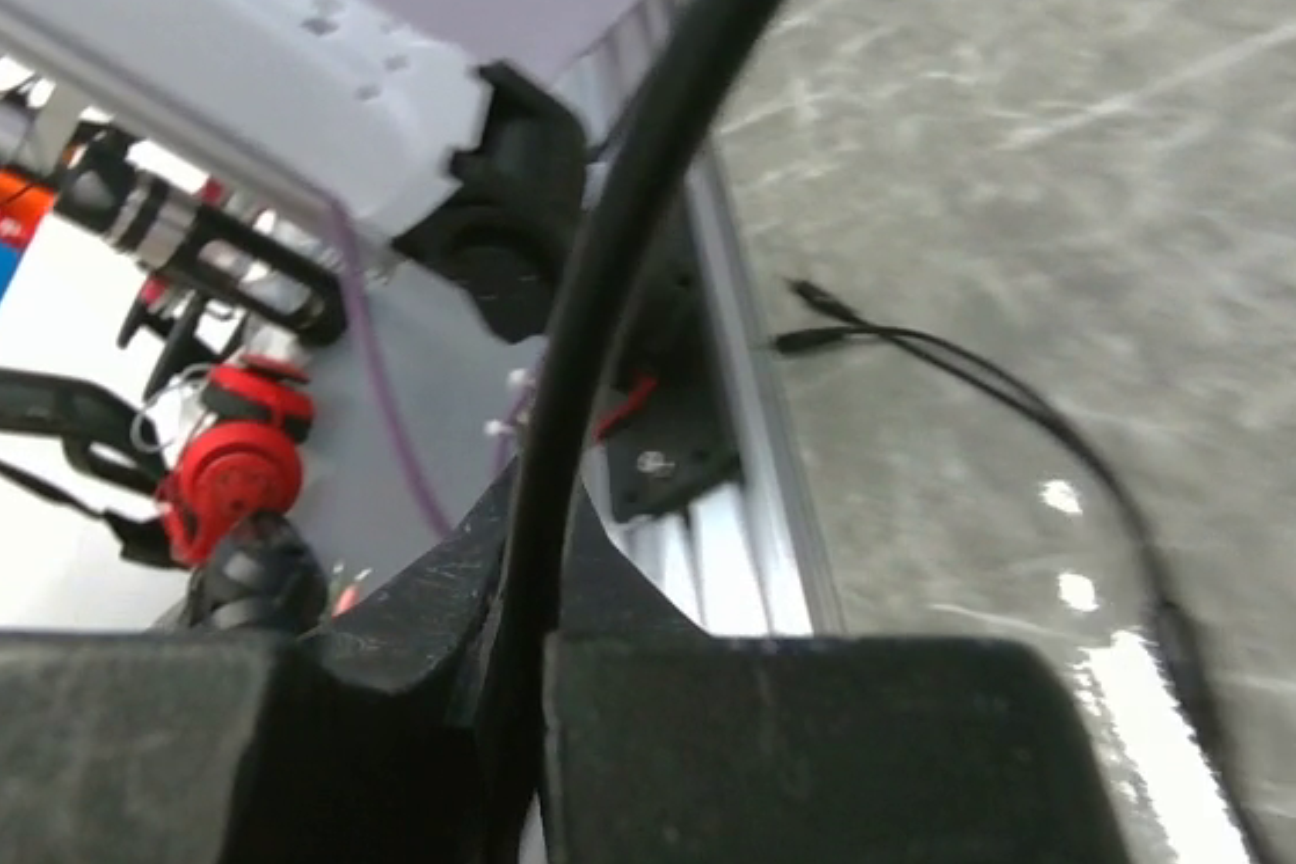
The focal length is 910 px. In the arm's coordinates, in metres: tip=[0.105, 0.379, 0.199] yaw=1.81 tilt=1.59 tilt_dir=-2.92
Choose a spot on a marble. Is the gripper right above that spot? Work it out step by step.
Marble: at (1009, 123)
Spot straight below the gripper: (1050, 752)
Error right in the picture ≈ 0.065 m, ignoring height (the point only appears left of the landing spot because of the viewpoint)
Error up in the picture ≈ 0.220 m
Picture right, in the arm's axes = (cos(yaw), sin(yaw)) = (cos(1.81), sin(1.81)) = (-0.237, 0.972)
Picture up, in the arm's axes = (-sin(yaw), cos(yaw)) = (-0.972, -0.237)
Move = error right * picture right + error up * picture up = 0.065 * (-0.237, 0.972) + 0.220 * (-0.972, -0.237) = (-0.229, 0.011) m
Target = tip + move = (0.105, 0.379) + (-0.229, 0.011) = (-0.124, 0.390) m
Distance to move = sqrt((-0.229)^2 + 0.011^2) = 0.229 m
Lined up (within 0.02 m)? 0.229 >= 0.02, so no
